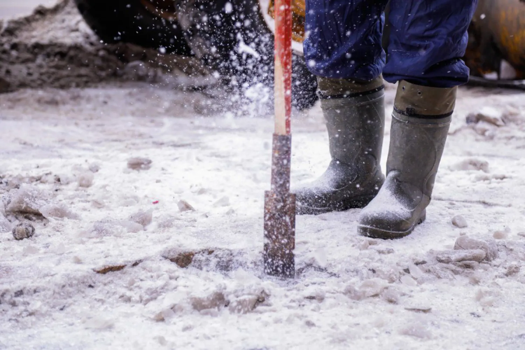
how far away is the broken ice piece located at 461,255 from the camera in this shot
5.4 feet.

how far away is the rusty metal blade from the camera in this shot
5.1 feet.

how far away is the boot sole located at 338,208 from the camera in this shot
6.6 feet.

